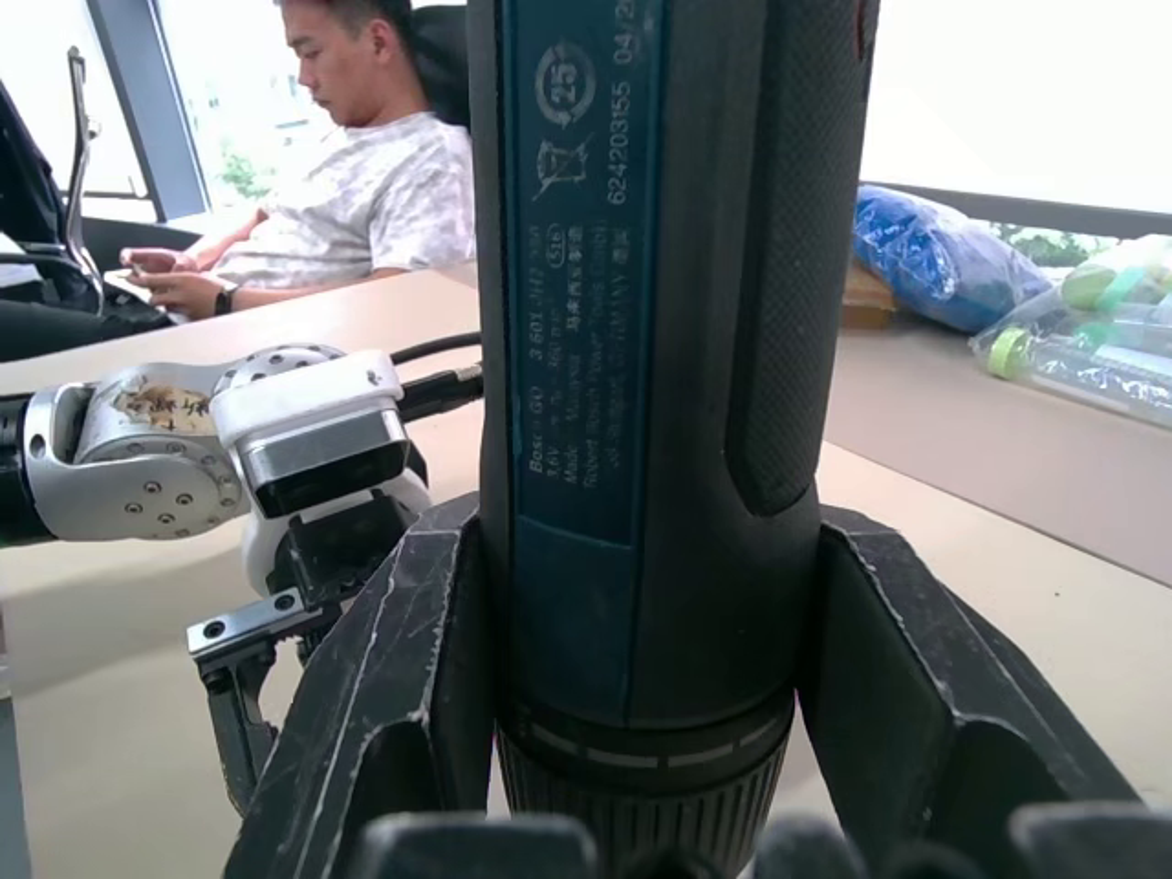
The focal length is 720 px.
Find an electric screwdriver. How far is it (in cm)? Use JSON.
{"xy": [669, 147], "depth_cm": 5.7}
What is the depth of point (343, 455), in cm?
18.3
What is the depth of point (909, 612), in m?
0.065
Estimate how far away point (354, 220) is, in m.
1.126
